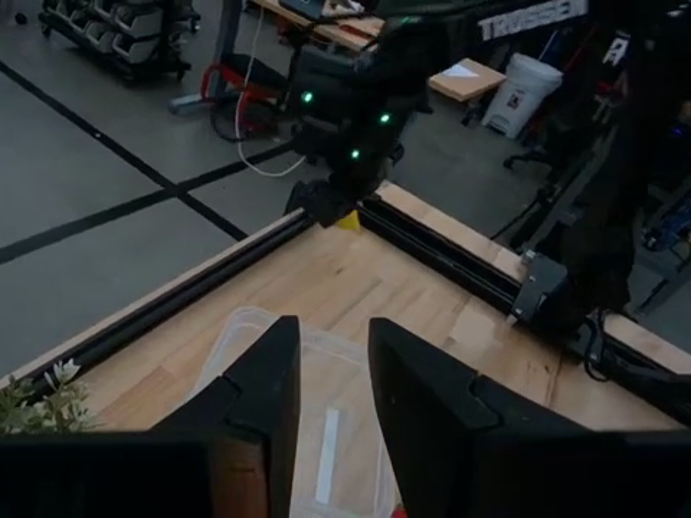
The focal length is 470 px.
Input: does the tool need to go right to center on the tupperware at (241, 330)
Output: No
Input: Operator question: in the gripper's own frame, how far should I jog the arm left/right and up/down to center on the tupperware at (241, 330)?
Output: 0.062 metres left, 0.160 metres down.
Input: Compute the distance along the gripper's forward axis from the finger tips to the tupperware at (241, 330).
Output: 0.306 metres forward.
